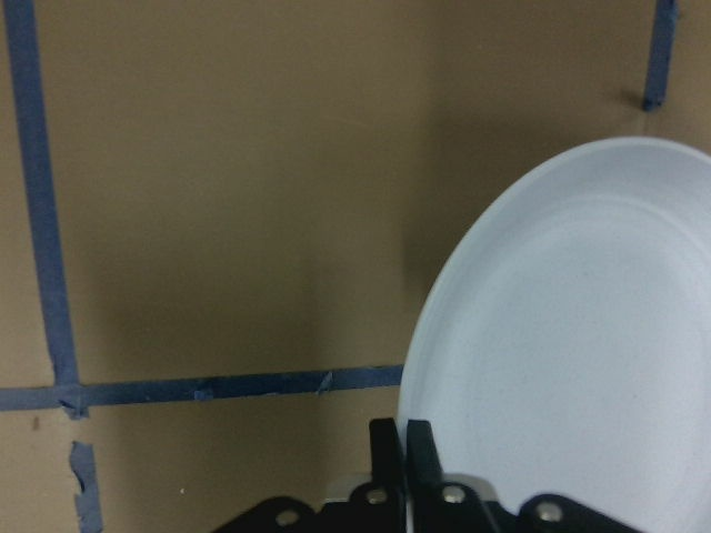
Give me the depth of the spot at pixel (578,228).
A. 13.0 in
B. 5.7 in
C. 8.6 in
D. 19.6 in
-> C.
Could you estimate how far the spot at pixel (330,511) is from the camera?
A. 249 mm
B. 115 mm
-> B.
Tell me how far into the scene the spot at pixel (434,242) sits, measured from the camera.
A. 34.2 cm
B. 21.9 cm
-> B.
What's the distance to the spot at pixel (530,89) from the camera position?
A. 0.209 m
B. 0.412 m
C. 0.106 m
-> A.
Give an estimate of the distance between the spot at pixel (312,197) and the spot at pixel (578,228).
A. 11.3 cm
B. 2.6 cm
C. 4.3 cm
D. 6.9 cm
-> A.
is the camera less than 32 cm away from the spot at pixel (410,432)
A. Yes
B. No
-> A.
